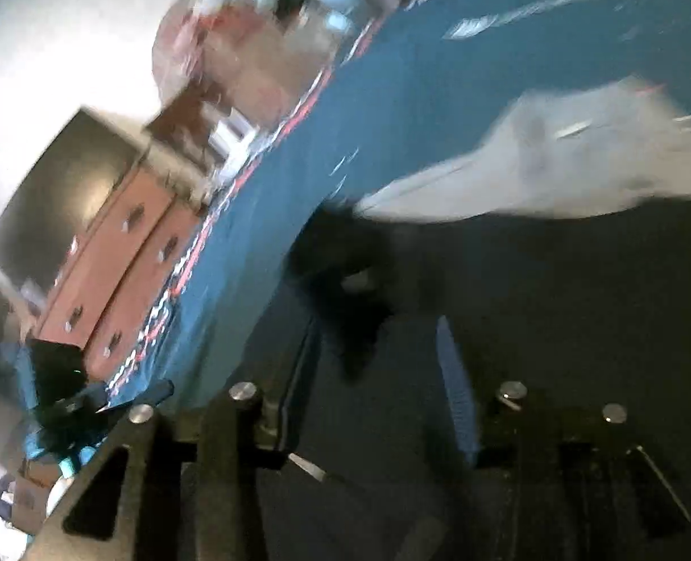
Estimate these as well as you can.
### How far is the spot at <392, 213> from where the picture was taken?
Approx. 12.4in.

### The garment at <637, 306> — depth?
Approx. 4.9in.

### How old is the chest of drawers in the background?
I can't tell its age from a photo.

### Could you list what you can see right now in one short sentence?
I can see dark fabric, a pale piece of cloth, a large blue cover with a patterned edge, a chest of drawers and my gripper's jaws.

### what is distance of the brown dresser at <120, 266> to the camera
Approx. 43.2in.

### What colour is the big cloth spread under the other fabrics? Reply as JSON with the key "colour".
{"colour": "blue"}

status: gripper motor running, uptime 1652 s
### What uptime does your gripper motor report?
My gripper motor reports an uptime of 1652 s.

